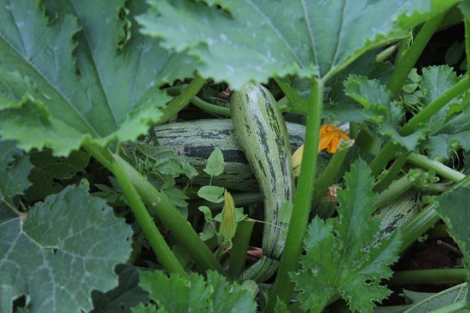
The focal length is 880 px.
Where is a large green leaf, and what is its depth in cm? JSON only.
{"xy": [380, 109], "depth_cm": 113.6}
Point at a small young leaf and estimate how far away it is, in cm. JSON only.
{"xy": [215, 163], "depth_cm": 126.9}
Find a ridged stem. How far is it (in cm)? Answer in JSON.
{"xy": [163, 211], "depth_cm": 113.3}
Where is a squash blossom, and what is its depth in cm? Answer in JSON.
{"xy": [324, 143], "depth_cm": 130.9}
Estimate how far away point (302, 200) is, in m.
1.07
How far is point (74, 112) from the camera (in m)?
1.05
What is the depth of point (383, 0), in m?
1.05
